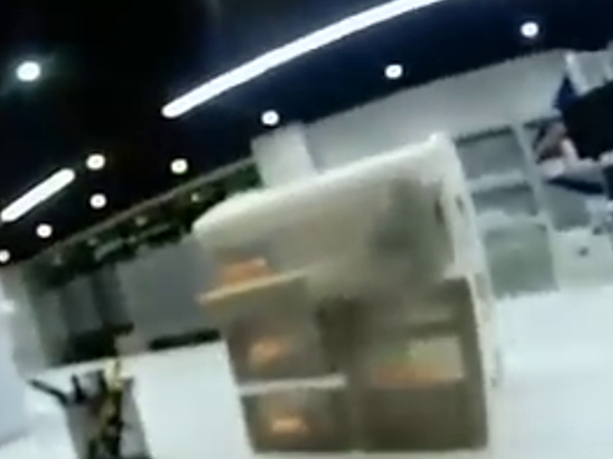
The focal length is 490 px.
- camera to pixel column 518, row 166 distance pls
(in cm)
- About 479 centimeters.
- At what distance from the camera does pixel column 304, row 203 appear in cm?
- About 40 centimeters.
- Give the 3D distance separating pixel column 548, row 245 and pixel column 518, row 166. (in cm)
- About 322 centimeters.
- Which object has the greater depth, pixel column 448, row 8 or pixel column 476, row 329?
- Pixel column 448, row 8.
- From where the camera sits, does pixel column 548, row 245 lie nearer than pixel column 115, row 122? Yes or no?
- Yes.
